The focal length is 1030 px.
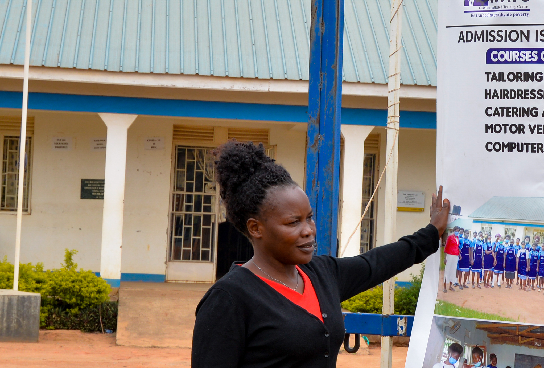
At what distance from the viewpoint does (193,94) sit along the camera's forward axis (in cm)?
1547

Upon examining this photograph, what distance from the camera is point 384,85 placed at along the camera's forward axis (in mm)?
14203

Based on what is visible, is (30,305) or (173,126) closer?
(30,305)

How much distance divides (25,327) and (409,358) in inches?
412

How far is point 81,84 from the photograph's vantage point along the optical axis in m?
15.4

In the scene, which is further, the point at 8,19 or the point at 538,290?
the point at 8,19

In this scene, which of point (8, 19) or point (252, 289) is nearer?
point (252, 289)

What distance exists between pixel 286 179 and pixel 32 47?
42.5ft

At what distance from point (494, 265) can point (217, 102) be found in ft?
41.8

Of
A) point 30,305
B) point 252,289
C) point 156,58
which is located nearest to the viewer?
point 252,289

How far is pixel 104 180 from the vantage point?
53.4 ft

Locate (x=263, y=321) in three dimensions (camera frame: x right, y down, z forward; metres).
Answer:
(-0.02, 0.35, 2.62)

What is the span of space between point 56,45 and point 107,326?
4.16 metres

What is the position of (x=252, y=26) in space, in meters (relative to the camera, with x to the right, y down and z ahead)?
(-0.28, -2.42, 16.10)

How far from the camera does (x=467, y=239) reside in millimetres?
2986

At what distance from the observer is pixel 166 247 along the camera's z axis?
55.0 feet

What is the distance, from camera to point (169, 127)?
1683 centimetres

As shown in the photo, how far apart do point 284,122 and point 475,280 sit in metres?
12.8

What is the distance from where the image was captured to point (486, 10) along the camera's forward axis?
2973 mm

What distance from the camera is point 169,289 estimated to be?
614 inches

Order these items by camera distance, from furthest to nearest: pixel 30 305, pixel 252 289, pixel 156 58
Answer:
pixel 156 58, pixel 30 305, pixel 252 289

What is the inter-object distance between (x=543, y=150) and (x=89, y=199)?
46.9 ft

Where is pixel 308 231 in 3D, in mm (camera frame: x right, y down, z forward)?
(97, 125, 2704)
